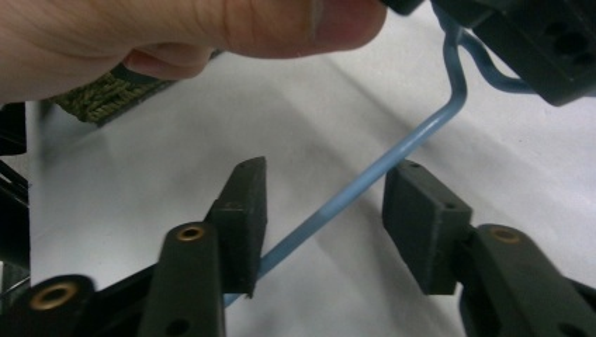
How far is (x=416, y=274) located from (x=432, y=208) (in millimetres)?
20

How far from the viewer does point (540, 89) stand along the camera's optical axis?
2.79 inches

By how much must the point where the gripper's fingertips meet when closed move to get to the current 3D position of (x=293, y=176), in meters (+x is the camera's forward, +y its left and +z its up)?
(0.028, 0.011, 0.003)

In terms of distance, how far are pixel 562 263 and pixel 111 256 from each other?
18.1 cm

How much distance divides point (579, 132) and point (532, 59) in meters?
0.08

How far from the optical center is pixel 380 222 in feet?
0.40

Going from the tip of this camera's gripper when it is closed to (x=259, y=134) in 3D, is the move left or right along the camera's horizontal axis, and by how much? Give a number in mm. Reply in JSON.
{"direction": "left", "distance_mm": 28}

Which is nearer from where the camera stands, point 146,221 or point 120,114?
point 146,221

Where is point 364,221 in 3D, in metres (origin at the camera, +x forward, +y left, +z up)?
(0.122, -0.027, -0.021)

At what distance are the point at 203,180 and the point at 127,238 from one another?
0.05m

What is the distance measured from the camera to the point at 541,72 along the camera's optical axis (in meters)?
0.07

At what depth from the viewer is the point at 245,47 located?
0.203 feet

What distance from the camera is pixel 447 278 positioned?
7.4 centimetres

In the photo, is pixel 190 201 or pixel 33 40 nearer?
pixel 33 40

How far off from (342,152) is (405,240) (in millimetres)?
62

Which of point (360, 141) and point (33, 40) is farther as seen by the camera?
point (360, 141)

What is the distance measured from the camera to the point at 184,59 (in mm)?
89

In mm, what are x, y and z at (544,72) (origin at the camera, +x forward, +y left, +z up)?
(67, -55, 21)

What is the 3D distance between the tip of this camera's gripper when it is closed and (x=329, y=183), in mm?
22

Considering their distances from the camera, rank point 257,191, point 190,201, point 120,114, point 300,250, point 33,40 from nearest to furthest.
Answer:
point 33,40
point 257,191
point 300,250
point 190,201
point 120,114

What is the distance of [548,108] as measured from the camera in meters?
0.12

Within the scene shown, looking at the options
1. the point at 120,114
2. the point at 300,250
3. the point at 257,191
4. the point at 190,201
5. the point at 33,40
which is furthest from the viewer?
the point at 120,114

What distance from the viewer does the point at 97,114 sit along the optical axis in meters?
0.18

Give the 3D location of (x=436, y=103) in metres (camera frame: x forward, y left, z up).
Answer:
(0.138, -0.063, 0.030)

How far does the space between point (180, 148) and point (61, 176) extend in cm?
8.0

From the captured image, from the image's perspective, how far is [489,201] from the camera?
0.11 m

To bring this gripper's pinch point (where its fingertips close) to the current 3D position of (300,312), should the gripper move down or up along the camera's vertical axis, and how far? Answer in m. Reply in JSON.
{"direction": "down", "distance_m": 0.047}
